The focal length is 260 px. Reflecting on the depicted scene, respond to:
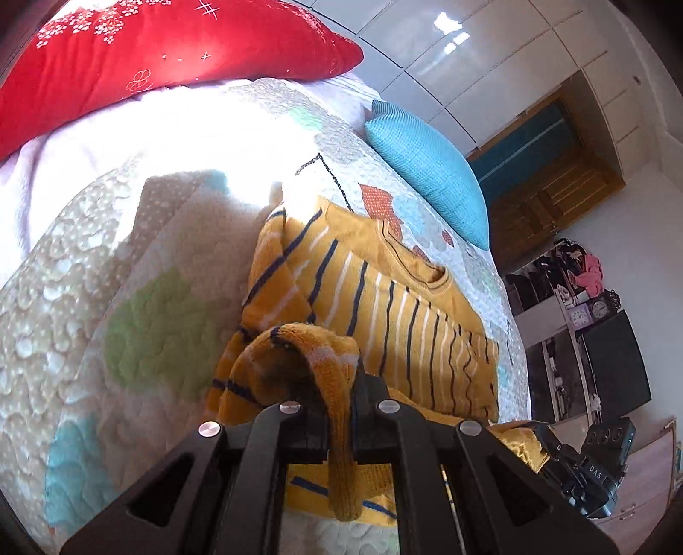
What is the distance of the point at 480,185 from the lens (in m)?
2.811

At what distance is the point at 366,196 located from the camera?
40.2 centimetres

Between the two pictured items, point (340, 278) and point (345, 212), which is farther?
point (345, 212)

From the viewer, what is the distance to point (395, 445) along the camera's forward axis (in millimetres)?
66

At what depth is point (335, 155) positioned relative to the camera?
39.0 centimetres

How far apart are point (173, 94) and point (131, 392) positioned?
35.6 cm

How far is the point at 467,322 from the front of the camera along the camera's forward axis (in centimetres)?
38.3

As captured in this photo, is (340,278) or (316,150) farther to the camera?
(316,150)

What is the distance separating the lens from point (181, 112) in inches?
8.99

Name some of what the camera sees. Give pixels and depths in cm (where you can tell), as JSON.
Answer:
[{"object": "red pillow", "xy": [150, 56]}, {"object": "blue pillow", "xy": [427, 167], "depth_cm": 49.5}, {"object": "patchwork quilt", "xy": [141, 325], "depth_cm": 13.3}, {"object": "yellow knit sweater", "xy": [384, 308], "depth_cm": 27.0}, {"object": "wooden door", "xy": [547, 188], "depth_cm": 215.8}]

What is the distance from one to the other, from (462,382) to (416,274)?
165mm

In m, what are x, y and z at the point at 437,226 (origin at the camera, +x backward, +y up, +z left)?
(-0.515, 0.123, -0.207)

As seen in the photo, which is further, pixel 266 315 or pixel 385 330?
pixel 385 330

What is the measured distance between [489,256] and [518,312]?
1.549m

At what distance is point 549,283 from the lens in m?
1.706

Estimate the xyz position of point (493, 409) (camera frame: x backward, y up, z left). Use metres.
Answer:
(-0.307, -0.184, -0.228)

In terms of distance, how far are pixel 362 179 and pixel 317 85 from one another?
0.500m

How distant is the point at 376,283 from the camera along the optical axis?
0.279 meters
